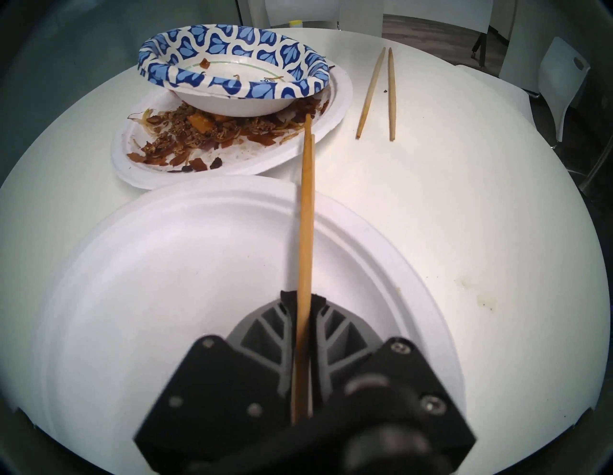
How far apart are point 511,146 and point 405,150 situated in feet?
0.359

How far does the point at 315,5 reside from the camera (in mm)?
1191

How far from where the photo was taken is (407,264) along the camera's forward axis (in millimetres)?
118

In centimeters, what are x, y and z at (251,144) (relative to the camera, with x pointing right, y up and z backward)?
(-4.9, 8.5, -20.9)

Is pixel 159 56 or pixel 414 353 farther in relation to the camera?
pixel 159 56

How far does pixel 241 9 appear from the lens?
1.292 meters

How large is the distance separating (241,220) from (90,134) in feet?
1.081

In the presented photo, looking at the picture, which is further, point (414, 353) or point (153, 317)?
point (153, 317)

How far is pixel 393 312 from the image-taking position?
0.369 feet

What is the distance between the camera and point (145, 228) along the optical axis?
0.502 ft

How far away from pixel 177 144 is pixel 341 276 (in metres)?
0.206

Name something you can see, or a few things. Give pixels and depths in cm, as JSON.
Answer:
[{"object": "blue-patterned plate", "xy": [232, 60], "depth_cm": 25.4}, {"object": "empty white plate", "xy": [158, 266], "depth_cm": 14.8}]

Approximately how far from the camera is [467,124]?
20.5 centimetres

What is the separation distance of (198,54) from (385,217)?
0.271 meters

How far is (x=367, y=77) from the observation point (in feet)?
0.869

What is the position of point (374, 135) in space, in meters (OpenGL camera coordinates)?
(0.063, 0.090, -0.202)

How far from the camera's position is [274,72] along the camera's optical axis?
0.259 meters

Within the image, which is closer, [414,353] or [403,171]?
[414,353]
